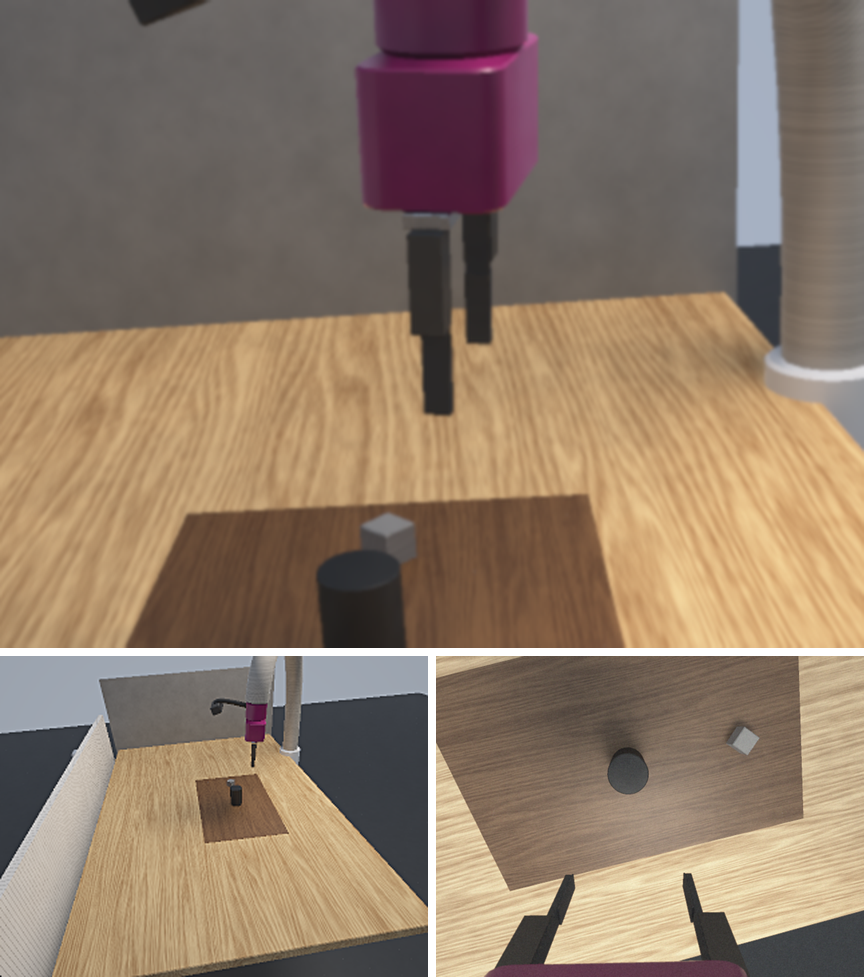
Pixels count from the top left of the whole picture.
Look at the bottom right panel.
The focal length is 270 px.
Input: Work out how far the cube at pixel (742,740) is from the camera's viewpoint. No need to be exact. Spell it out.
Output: twelve inches
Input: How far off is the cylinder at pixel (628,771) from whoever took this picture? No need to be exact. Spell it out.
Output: ten inches
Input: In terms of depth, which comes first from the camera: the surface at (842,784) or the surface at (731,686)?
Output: the surface at (731,686)
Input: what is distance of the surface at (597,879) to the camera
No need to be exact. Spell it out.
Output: fourteen inches
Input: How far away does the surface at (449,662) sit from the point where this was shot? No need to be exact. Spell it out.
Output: ten inches
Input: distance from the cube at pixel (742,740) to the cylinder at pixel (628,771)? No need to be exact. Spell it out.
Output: five inches
